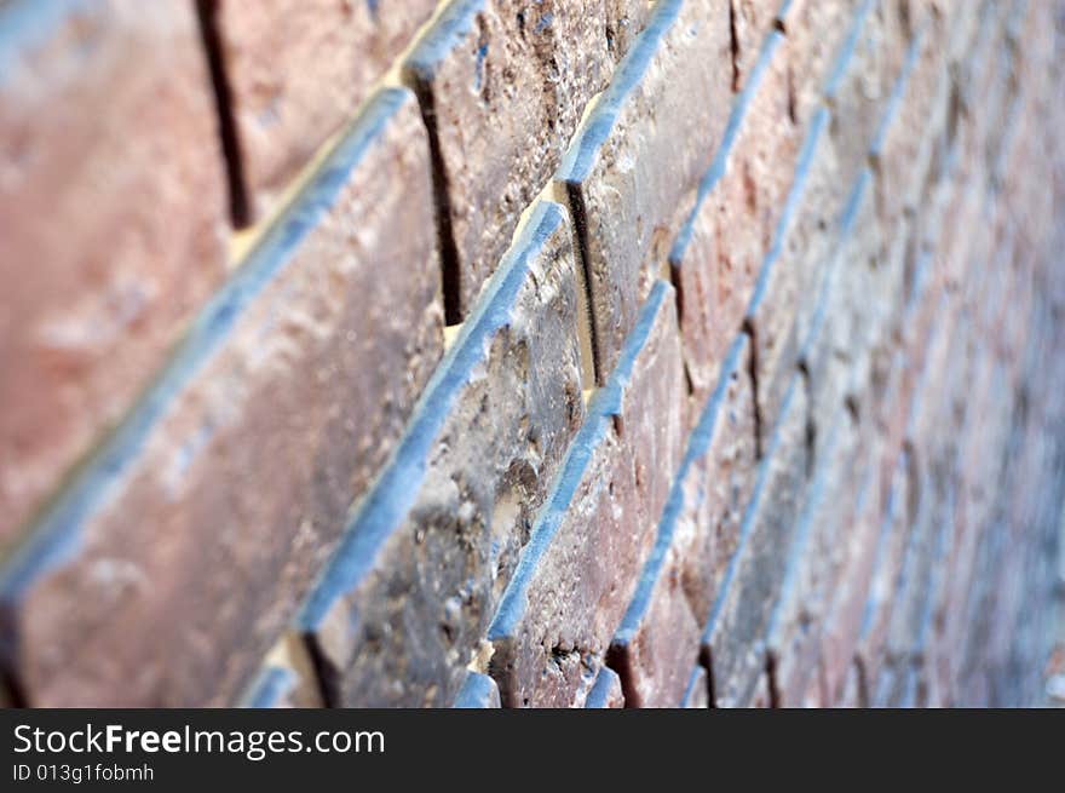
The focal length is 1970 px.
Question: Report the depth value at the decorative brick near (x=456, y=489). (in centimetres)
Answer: 58.8 centimetres, roughly.

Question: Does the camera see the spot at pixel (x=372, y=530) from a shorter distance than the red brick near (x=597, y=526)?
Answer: yes

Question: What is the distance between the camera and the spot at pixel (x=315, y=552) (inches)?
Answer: Looks like 20.7 inches.

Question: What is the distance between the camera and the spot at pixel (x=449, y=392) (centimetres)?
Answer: Roughly 58.3 centimetres.

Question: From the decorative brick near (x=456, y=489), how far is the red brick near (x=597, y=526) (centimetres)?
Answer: It comes to 12.0 centimetres.

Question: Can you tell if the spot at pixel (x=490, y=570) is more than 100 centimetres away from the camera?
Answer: no

